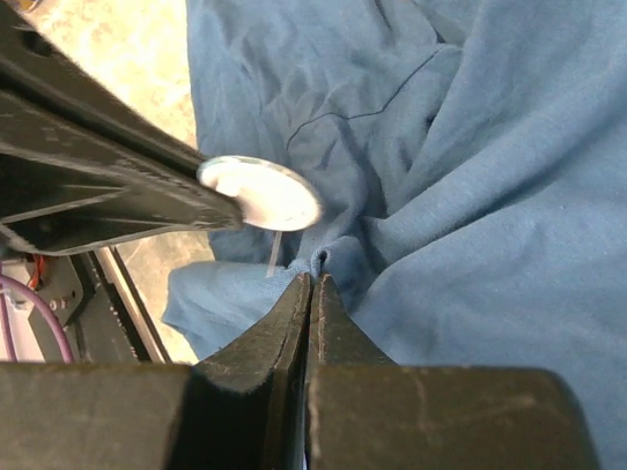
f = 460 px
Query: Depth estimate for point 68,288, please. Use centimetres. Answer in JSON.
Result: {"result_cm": 38.7}
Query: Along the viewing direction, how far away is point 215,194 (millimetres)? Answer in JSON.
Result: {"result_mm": 158}
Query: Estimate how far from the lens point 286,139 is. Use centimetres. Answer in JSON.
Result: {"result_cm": 23.0}
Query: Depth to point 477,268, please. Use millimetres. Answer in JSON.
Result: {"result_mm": 171}
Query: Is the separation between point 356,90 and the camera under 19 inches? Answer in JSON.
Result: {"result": true}
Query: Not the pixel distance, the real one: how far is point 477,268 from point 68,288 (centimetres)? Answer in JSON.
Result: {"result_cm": 34.5}
